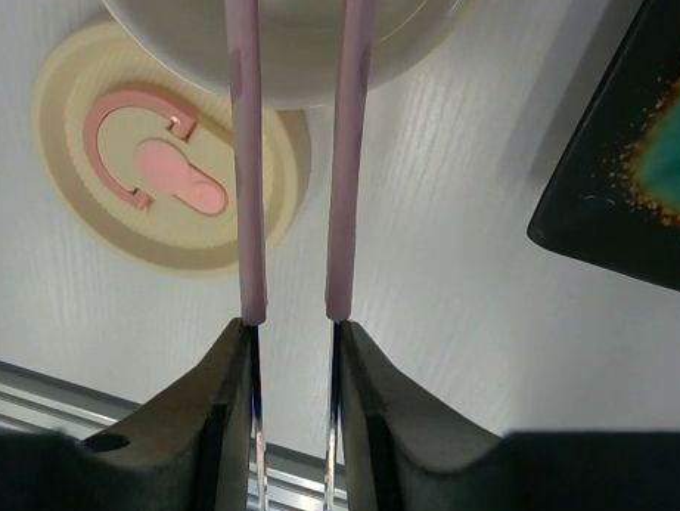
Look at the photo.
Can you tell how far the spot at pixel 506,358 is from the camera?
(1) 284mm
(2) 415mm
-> (1)
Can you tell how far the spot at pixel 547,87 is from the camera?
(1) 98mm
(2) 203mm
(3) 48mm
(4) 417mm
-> (2)
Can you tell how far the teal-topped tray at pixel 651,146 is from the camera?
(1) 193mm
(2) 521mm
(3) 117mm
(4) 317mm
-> (1)
